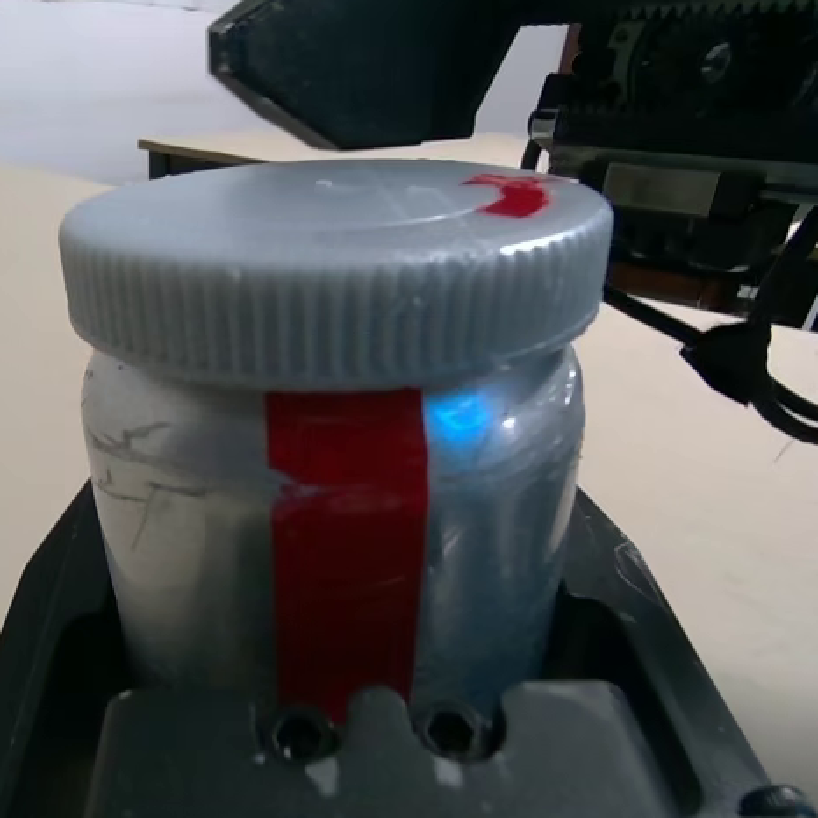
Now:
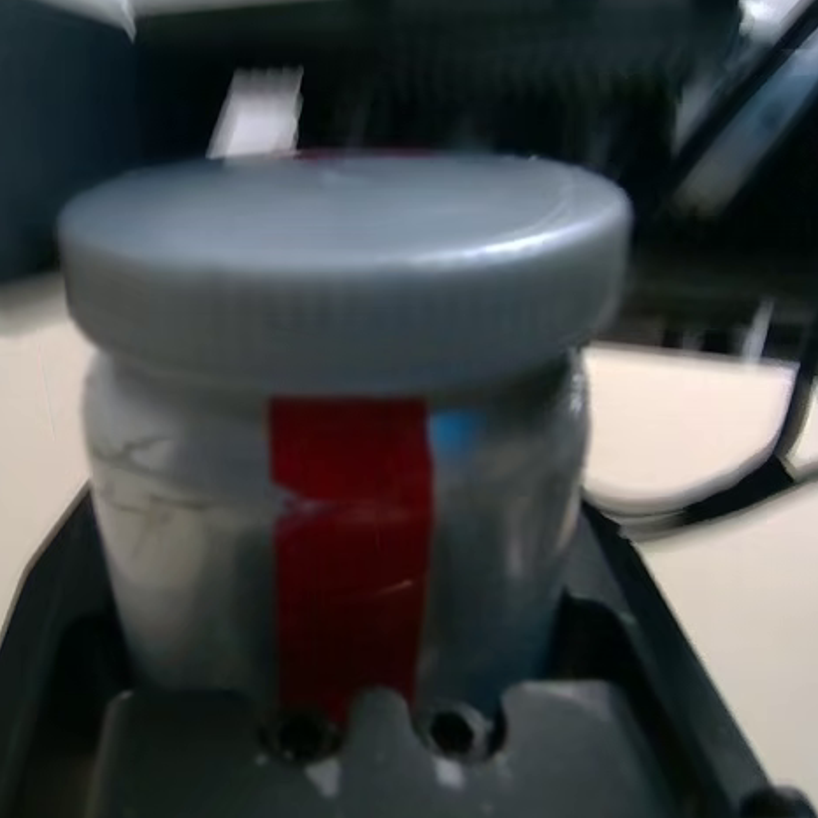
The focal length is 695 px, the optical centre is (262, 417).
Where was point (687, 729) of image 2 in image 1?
on the gripper
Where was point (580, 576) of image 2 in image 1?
on the gripper
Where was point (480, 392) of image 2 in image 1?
on the gripper
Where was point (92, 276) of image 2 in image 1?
on the gripper
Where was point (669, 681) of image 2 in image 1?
on the gripper
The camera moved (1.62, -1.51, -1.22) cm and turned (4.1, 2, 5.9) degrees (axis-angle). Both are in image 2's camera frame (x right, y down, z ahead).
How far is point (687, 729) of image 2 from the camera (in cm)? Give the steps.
Same point in image 1: it moves with the camera, so can't triangulate
Estimated depth ≈ 6.3 cm
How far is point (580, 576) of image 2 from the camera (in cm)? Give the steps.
Same point in image 1: it moves with the camera, so can't triangulate
Estimated depth ≈ 7.9 cm
